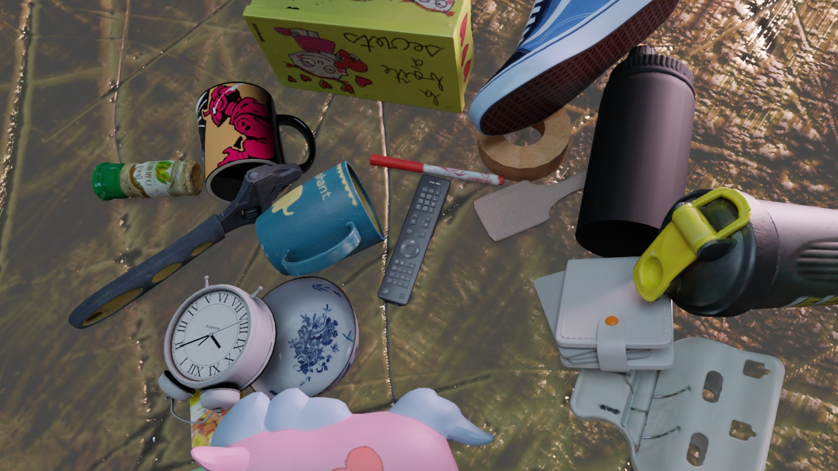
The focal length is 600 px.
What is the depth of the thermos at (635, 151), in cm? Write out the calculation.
Edge pixels: (651, 47), (609, 257)
Actual size across the view ≈ 19.9 cm
Size in pixels = √((651 − 609)² + (257 − 47)²) = 214 px
Distance from the camera = focal length × actual size ÷ size in pixels = 600 × 19.9 ÷ 214 = 55.8 cm
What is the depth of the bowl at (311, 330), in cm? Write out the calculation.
Edge pixels: (309, 276), (309, 397)
Actual size across the view ≈ 10.9 cm
Size in pixels = 397 − 276 = 121 px
Distance from the camera = focal length × actual size ÷ size in pixels = 600 × 10.9 ÷ 121 = 54.0 cm
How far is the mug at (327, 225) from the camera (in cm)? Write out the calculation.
Edge pixels: (263, 251), (369, 198)
Actual size across the view ≈ 11.1 cm
Size in pixels = √((369 − 263)² + (251 − 198)²) = 119 px
Distance from the camera = focal length × actual size ÷ size in pixels = 600 × 11.1 ÷ 119 = 56.0 cm
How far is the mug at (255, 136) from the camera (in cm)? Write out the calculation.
Edge pixels: (200, 141), (315, 141)
Actual size across the view ≈ 12.1 cm
Size in pixels = 315 − 200 = 115 px
Distance from the camera = focal length × actual size ÷ size in pixels = 600 × 12.1 ÷ 115 = 63.1 cm
